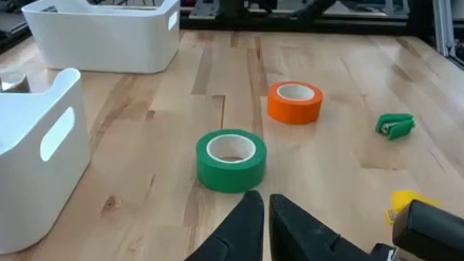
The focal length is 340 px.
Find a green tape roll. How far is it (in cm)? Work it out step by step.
Location: (229, 148)
Endpoints: (197, 160), (265, 160)
Size in the image = 265 - 197 = 68 px
Actual size ≈ 5.7 cm
Distance = focal length * actual size / size in the image = 340 * 5.7 / 68 = 28.5 cm
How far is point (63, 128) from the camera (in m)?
0.266
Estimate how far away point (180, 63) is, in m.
0.519
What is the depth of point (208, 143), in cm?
30.2
